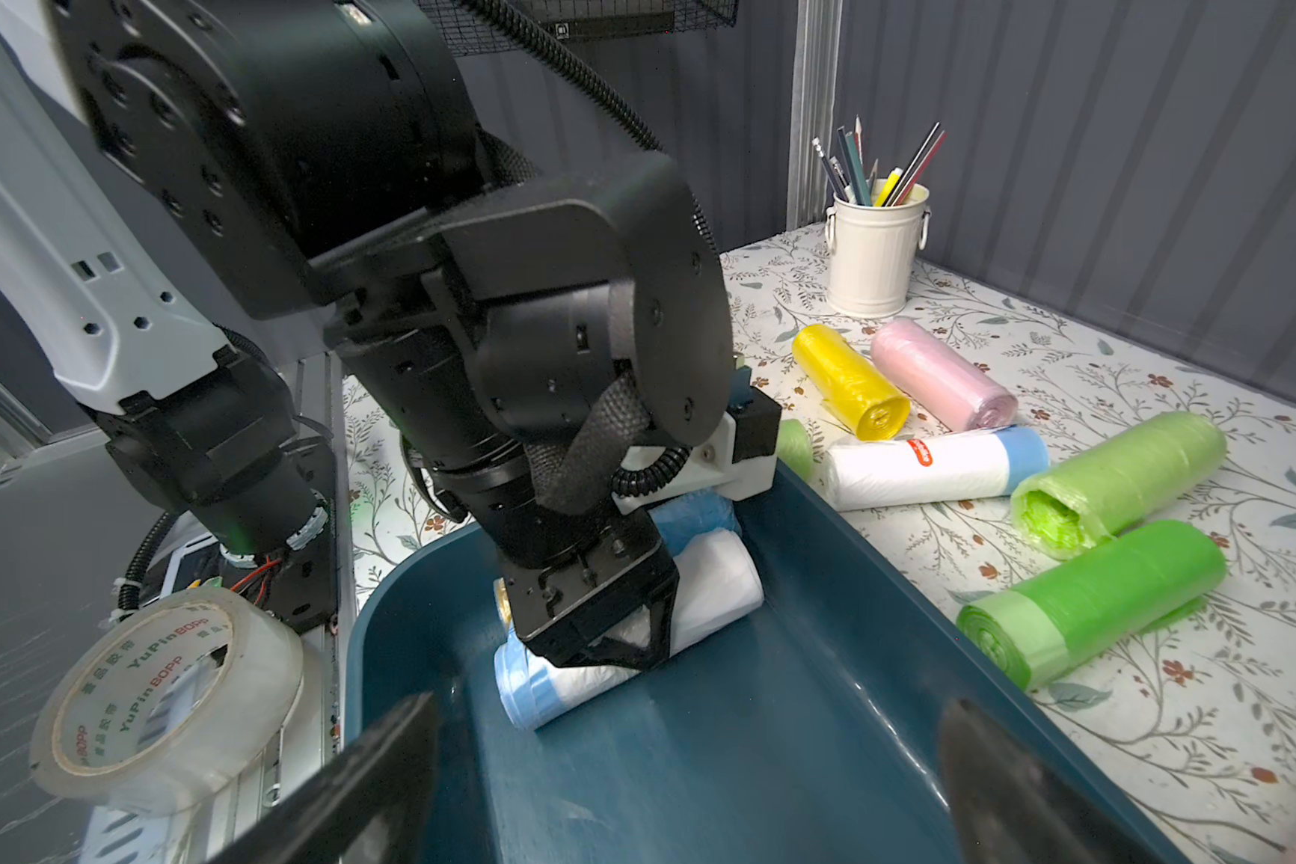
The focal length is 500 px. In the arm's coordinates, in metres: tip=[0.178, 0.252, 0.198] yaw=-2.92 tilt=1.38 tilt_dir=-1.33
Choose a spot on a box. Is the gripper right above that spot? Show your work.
Box: pixel (774, 737)
Going straight down, the gripper lands: below the picture
Gap right in the picture: about 0.030 m
Gap up in the picture: about 0.075 m
Picture right, in the arm's axes = (cos(yaw), sin(yaw)) = (cos(-2.92), sin(-2.92)) = (-0.976, -0.220)
Picture up, in the arm's axes = (-sin(yaw), cos(yaw)) = (0.220, -0.976)
Move = gap right * picture right + gap up * picture up = 0.030 * (-0.976, -0.220) + 0.075 * (0.220, -0.976) = (-0.013, -0.080) m
New position = tip + move = (0.178, 0.252) + (-0.013, -0.080) = (0.165, 0.172) m
Distance to move = sqrt((-0.013)^2 + (-0.080)^2) = 0.081 m
Lined up (within 0.02 m)? 0.081 >= 0.02, so no
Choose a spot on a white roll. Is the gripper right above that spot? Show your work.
White roll: pixel (712, 583)
Going straight down, the gripper lands: below the picture
Gap right in the picture: about 0.001 m
Gap up in the picture: about 0.134 m
Picture right, in the arm's axes = (cos(yaw), sin(yaw)) = (cos(-2.92), sin(-2.92)) = (-0.976, -0.220)
Picture up, in the arm's axes = (-sin(yaw), cos(yaw)) = (0.220, -0.976)
Move = gap right * picture right + gap up * picture up = 0.001 * (-0.976, -0.220) + 0.134 * (0.220, -0.976) = (0.029, -0.131) m
New position = tip + move = (0.178, 0.252) + (0.029, -0.131) = (0.207, 0.121) m
Distance to move = sqrt(0.029^2 + (-0.131)^2) = 0.134 m
Lined up (within 0.02 m)? 0.134 >= 0.02, so no
